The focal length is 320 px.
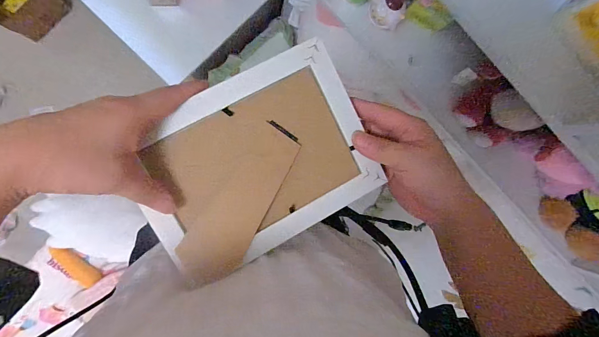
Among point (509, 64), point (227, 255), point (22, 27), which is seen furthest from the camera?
point (22, 27)

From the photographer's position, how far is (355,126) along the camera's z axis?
10.91 inches

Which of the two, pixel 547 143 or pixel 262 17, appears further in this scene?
pixel 262 17

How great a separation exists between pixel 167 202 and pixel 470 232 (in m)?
0.247

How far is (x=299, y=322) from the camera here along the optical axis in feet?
0.627

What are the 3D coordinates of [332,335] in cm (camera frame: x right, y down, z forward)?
(1.8, 9.2, 17.9)

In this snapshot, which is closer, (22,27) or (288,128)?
(288,128)

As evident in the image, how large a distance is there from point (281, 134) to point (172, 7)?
0.907 metres

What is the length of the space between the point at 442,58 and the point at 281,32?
0.592 meters

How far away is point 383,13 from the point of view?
1.929 ft

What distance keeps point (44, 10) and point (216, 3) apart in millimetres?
1405

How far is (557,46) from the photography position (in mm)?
506

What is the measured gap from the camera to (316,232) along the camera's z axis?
32.2 cm

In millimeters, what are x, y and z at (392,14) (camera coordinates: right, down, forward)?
(170, -279, 590)

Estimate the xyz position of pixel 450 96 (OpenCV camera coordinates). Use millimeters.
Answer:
(321, -153, 691)

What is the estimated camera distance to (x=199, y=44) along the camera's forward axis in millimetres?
1040

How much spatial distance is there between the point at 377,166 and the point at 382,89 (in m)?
0.527

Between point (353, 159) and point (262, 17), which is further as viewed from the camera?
point (262, 17)

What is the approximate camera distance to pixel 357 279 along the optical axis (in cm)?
24.5

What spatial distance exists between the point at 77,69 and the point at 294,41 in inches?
63.63

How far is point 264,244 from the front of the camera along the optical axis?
0.269 metres

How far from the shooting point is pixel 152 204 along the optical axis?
238 millimetres

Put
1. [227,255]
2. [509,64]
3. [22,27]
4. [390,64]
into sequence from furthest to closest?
[22,27]
[390,64]
[509,64]
[227,255]
